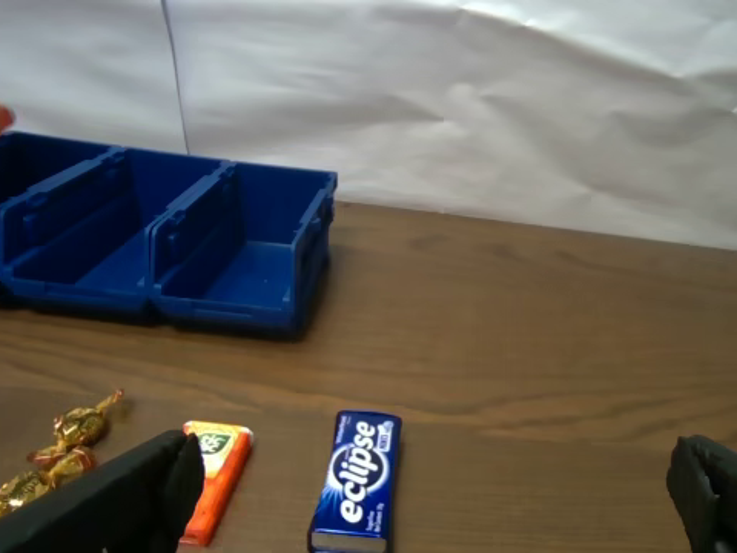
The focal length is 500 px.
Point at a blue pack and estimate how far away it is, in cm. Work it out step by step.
Pixel: (353, 515)
Edge pixels: (326, 480), (394, 487)
Span in the image = sqrt((394 - 326)**2 + (487 - 480)**2) = 68 px
Actual span ~ 3.4 cm
Distance = focal length * actual span / span in the image = 500 * 3.4 / 68 = 25.0 cm
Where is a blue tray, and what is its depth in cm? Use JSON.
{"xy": [131, 229], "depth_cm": 47.3}
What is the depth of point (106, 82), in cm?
54.7
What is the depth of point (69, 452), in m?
0.27
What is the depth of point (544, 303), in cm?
47.6
